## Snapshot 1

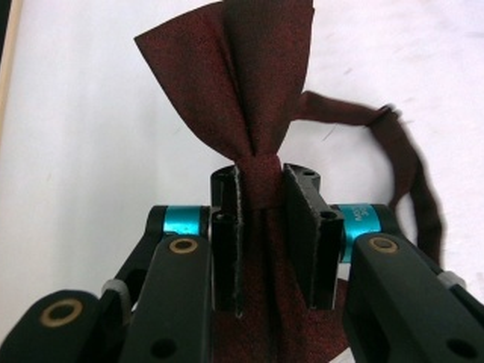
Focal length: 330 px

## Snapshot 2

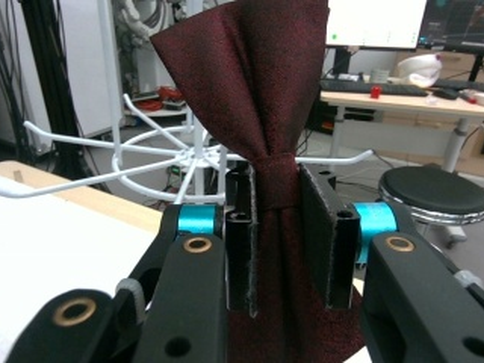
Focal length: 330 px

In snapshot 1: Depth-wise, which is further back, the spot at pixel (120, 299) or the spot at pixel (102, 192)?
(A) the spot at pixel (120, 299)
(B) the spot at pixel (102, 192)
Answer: (B) the spot at pixel (102, 192)
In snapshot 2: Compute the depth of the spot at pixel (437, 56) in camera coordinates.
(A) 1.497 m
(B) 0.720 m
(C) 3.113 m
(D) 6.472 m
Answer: (A) 1.497 m
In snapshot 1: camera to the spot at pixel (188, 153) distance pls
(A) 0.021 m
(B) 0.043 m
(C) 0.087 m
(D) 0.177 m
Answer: (D) 0.177 m
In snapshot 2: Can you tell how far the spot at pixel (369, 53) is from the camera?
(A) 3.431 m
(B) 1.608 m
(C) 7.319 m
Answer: (B) 1.608 m
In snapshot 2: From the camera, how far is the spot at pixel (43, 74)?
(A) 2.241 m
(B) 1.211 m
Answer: (B) 1.211 m
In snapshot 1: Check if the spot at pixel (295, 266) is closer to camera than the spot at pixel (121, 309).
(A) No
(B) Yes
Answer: (A) No
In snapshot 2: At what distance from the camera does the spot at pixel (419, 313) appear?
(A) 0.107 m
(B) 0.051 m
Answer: (B) 0.051 m
